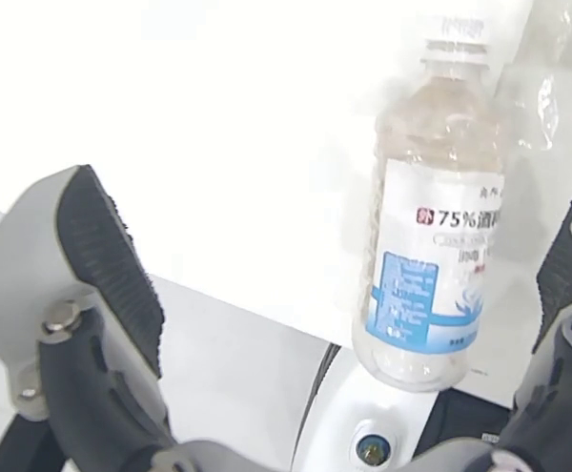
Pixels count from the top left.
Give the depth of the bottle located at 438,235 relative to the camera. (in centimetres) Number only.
19.6

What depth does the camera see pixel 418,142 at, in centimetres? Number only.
18.9

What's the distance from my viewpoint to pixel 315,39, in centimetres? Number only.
23.4

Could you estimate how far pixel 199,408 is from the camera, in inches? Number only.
46.2

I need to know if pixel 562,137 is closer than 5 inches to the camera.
no

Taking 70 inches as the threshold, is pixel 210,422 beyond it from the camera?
no

